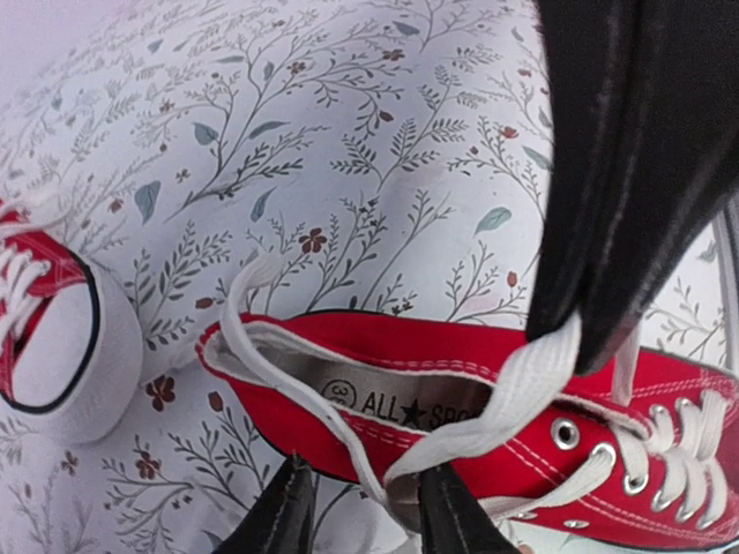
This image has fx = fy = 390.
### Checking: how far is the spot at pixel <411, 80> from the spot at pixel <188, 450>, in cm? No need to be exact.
27

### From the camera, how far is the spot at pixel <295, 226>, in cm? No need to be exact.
20

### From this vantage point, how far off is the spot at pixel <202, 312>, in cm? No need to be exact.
18

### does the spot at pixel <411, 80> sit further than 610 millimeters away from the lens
No.

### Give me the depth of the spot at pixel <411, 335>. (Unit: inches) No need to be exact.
5

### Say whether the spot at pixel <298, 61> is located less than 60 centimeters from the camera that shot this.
Yes.

